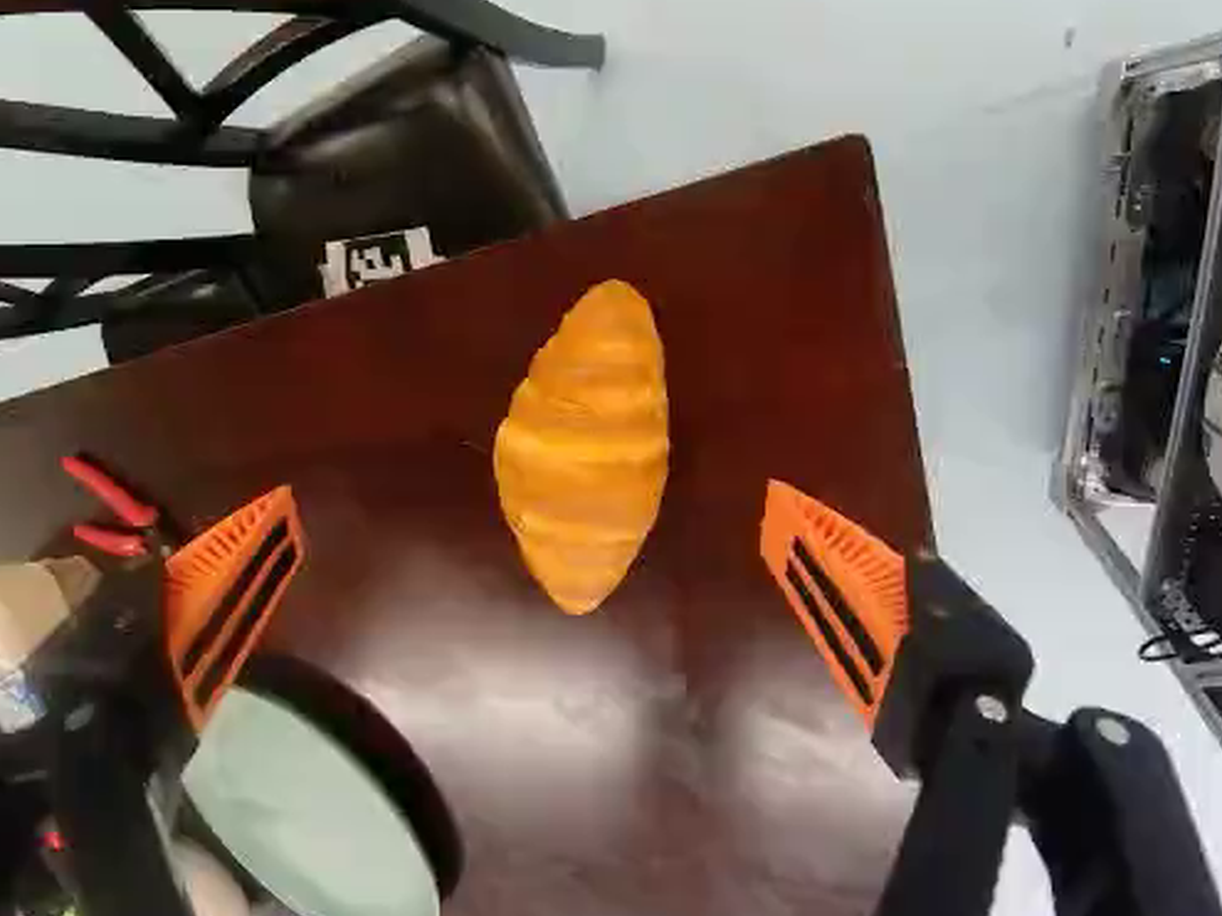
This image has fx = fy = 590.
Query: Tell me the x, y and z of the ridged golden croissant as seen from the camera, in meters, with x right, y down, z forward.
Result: (0.018, 0.018, 0.205)
